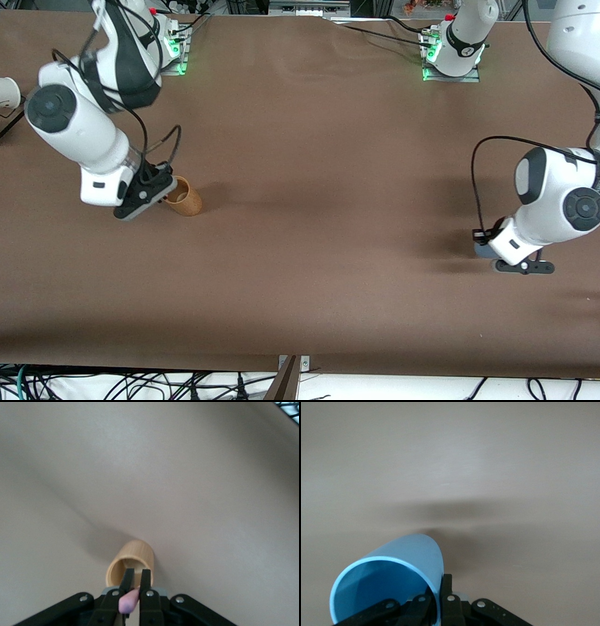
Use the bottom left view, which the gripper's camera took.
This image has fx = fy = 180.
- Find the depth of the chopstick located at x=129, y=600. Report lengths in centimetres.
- 11.0 cm
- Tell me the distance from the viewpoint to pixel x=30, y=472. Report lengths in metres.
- 0.409 m
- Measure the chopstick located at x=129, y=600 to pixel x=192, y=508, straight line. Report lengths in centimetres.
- 32.6 cm
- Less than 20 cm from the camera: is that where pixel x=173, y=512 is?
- nope
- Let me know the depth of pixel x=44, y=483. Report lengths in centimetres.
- 41.0 cm
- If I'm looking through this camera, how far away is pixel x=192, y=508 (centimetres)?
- 41.1 cm
